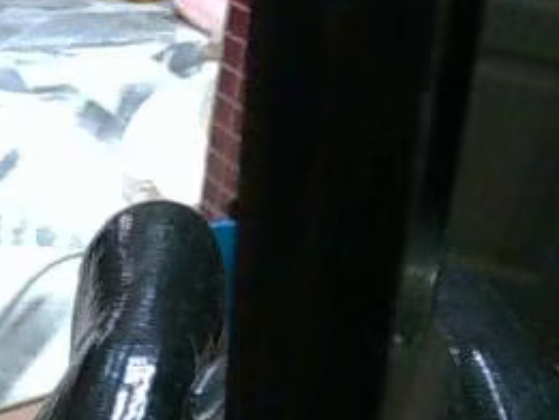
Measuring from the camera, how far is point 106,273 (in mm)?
85

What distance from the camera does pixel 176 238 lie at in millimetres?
90

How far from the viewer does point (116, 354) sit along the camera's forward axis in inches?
2.66

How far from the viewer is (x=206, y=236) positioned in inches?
3.70

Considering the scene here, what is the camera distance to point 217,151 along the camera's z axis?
1377mm

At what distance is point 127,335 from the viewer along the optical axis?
0.230 feet
